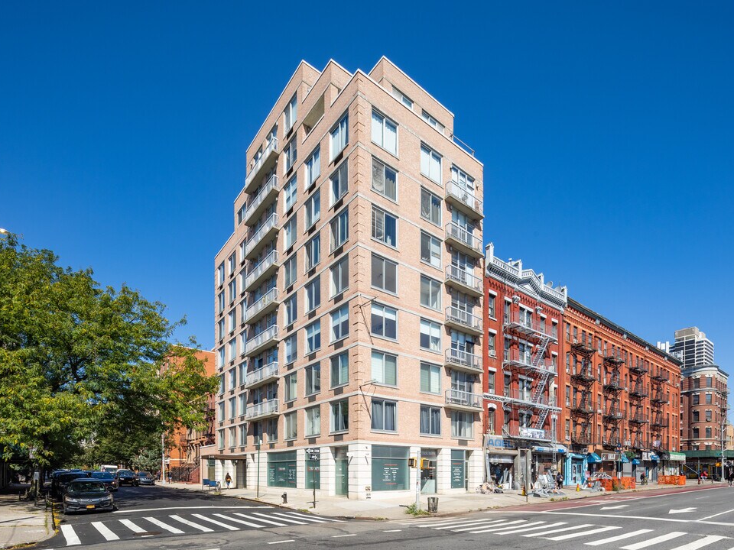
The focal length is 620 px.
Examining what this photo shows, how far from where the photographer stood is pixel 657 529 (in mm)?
22317

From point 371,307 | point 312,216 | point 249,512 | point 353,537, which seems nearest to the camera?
point 353,537

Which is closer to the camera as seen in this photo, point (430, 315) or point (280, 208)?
point (430, 315)

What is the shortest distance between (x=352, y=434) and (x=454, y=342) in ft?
38.7

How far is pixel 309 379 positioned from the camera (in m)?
44.2

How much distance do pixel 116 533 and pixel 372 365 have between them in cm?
1902

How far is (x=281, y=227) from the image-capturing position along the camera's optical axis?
52091 mm

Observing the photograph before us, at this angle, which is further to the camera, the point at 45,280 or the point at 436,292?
the point at 436,292

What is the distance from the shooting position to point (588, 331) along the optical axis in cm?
6432

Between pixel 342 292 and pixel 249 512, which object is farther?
pixel 342 292

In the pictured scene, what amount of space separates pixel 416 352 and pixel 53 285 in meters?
22.1

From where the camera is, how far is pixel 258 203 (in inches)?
2235

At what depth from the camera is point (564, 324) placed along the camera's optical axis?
6004cm

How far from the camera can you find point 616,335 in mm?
70979

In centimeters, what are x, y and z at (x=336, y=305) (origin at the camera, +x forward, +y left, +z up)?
(4060, 203, -198)

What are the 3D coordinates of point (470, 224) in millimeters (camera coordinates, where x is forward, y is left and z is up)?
(48935, -8235, 4044)

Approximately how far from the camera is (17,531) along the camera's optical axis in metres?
22.3

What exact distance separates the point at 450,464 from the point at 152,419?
789 inches

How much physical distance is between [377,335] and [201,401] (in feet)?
38.9

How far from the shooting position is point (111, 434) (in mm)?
39551

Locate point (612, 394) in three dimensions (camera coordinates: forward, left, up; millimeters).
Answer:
(69061, -27666, -13457)

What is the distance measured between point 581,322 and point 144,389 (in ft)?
146

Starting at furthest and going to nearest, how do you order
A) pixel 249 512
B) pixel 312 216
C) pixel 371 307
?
pixel 312 216 → pixel 371 307 → pixel 249 512
